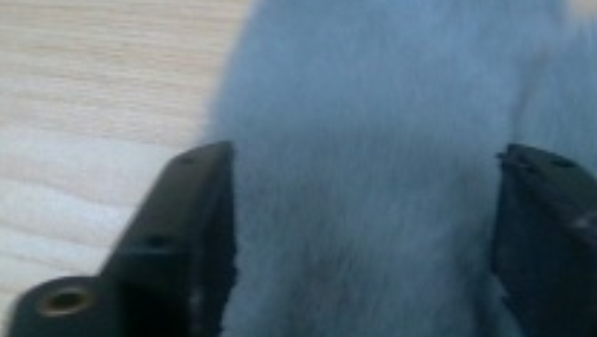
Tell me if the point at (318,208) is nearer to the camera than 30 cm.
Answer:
yes
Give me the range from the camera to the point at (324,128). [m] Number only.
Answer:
0.144
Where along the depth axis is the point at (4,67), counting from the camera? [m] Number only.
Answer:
0.193
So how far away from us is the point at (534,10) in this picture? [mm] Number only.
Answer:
153
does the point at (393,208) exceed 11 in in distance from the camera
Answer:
no
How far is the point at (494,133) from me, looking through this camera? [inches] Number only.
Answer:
5.1
